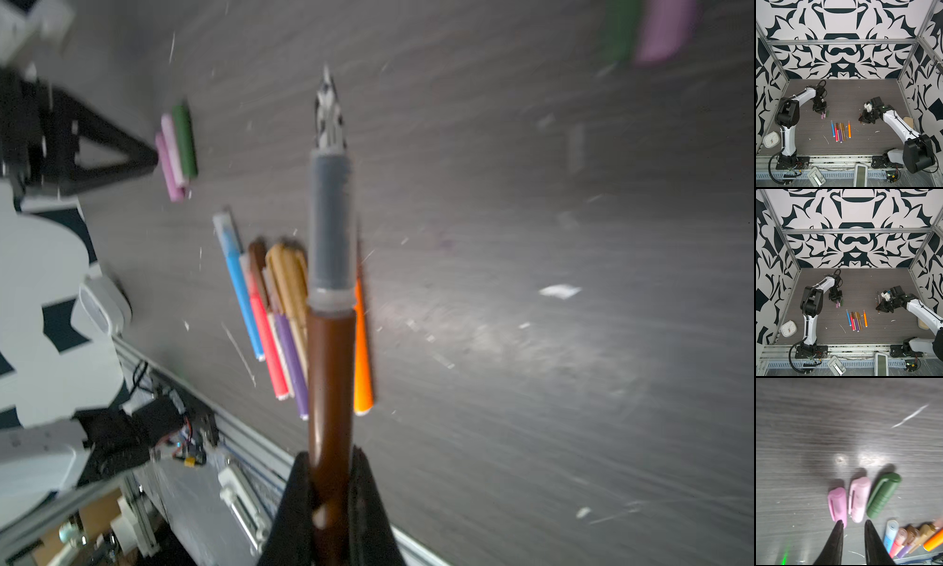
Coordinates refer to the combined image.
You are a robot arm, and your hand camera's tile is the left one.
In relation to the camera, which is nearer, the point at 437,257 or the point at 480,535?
the point at 437,257

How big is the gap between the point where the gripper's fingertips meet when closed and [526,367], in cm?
12.4

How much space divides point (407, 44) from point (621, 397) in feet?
0.60

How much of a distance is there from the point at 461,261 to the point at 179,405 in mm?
492

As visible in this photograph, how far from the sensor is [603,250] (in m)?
0.15

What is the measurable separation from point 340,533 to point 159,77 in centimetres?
36.7

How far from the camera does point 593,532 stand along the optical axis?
0.18 m

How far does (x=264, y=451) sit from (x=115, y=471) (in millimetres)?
212

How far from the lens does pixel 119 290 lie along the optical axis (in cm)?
51.5

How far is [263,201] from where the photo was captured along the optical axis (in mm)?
246

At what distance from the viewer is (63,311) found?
0.55 meters

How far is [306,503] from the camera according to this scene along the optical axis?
0.07m

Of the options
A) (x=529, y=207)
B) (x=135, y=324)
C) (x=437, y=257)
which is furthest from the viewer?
(x=135, y=324)

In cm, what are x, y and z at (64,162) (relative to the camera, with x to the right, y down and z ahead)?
(-23.1, -8.4, 20.3)

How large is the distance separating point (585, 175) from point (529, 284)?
4.8 cm

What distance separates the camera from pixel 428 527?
250 millimetres

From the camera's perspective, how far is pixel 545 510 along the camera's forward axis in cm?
19.4

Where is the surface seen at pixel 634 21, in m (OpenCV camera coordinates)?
(0.086, -0.083, 0.123)

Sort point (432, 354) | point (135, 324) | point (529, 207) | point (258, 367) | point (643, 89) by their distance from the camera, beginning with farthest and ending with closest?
1. point (135, 324)
2. point (258, 367)
3. point (432, 354)
4. point (529, 207)
5. point (643, 89)

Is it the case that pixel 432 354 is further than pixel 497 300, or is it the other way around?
pixel 432 354

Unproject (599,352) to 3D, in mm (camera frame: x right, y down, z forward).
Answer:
(98, 29, 158)

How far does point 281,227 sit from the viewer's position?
24.5 centimetres

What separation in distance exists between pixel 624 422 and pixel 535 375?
1.45 inches

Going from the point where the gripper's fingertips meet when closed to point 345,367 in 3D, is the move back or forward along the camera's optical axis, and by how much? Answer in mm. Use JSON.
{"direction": "back", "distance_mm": 22}

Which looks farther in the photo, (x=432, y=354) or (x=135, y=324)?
(x=135, y=324)

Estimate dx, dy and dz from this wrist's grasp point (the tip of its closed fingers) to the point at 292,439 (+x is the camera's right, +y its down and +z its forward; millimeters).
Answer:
(-77, 105, 233)

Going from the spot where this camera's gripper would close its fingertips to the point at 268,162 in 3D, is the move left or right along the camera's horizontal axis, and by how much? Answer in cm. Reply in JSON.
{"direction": "left", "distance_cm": 6.8}
